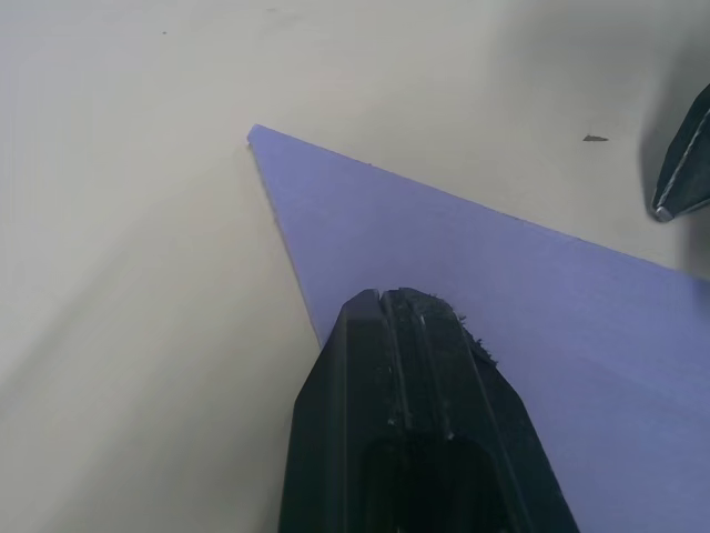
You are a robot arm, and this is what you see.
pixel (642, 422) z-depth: 8.1 centimeters
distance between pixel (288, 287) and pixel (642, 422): 7.7 centimeters
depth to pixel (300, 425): 6.2 centimeters
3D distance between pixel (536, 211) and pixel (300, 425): 8.1 centimeters
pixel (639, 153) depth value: 11.6 centimeters
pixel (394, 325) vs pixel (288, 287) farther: pixel (288, 287)
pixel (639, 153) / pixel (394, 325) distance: 9.2 centimeters
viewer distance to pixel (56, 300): 10.6 centimeters
